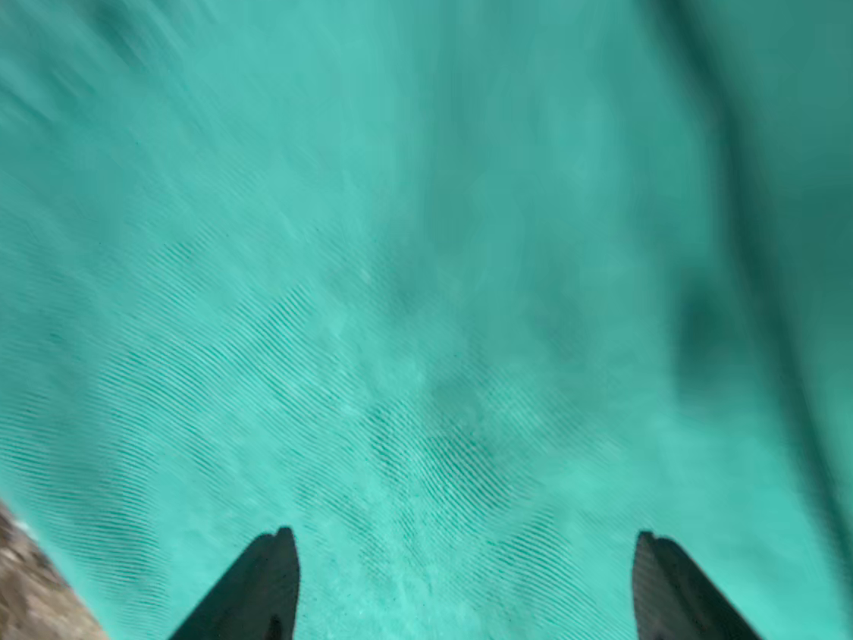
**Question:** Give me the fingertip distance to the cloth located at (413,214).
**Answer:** 0.070 meters

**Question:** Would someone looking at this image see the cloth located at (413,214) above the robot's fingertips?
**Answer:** yes

